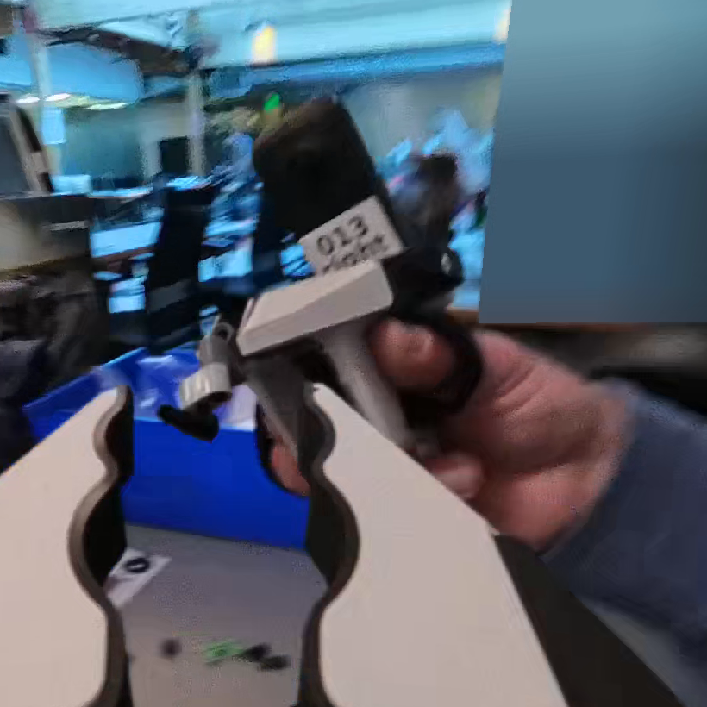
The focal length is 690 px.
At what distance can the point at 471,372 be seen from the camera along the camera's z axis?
9.79 inches

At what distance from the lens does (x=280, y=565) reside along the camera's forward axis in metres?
0.503

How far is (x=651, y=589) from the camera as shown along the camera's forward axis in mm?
303

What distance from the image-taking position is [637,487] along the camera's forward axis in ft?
0.988

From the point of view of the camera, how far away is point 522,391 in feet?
0.908

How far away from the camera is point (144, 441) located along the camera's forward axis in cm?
51.8

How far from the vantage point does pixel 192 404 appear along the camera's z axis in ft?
0.553
